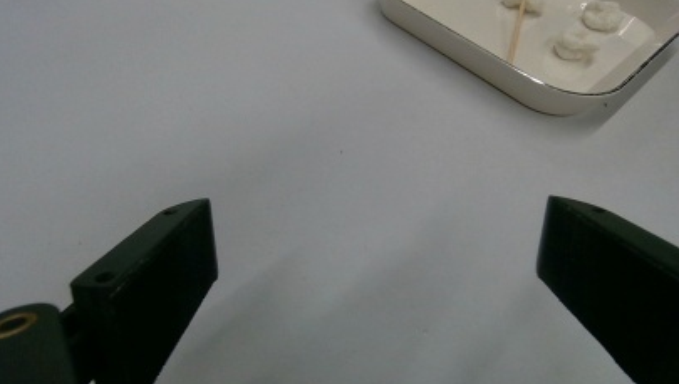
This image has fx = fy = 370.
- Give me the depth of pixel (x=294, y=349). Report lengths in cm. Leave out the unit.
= 11.1
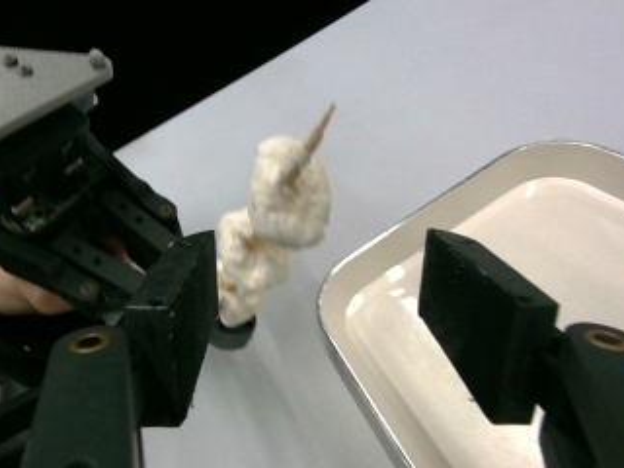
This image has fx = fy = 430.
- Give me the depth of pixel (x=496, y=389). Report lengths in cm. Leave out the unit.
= 7.7
